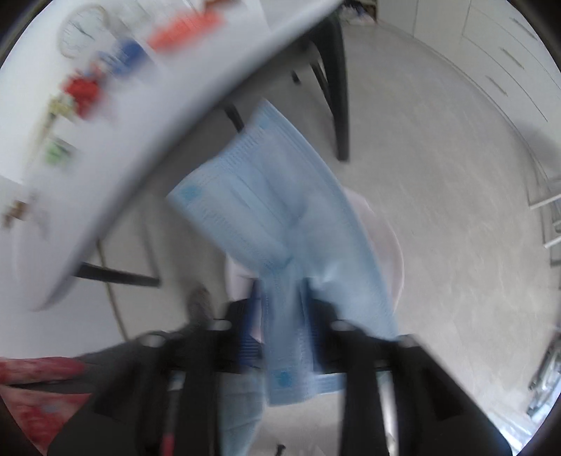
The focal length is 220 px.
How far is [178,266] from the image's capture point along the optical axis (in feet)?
2.95

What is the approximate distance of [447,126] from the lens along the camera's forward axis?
2.590 ft

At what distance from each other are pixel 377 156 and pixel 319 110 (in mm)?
374

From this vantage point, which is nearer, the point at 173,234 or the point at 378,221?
the point at 378,221

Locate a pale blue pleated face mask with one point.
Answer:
(277, 218)

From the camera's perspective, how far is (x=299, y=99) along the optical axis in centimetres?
97.8

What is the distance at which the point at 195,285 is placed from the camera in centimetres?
86.3

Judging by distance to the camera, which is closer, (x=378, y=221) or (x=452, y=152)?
(x=378, y=221)

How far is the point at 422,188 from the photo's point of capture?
771 mm

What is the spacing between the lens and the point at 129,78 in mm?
154

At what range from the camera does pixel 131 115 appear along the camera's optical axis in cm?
12.7

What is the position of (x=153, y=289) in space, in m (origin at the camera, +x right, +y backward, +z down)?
(-0.630, -0.904, 0.287)

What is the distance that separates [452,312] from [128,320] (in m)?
1.60

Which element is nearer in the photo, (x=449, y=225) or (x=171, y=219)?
(x=449, y=225)

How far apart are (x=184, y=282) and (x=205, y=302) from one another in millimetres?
141

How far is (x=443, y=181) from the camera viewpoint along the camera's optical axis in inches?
29.66

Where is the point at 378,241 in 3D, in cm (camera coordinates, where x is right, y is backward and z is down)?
(15.6, -31.7, 1.5)

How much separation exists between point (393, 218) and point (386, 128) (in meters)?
0.46
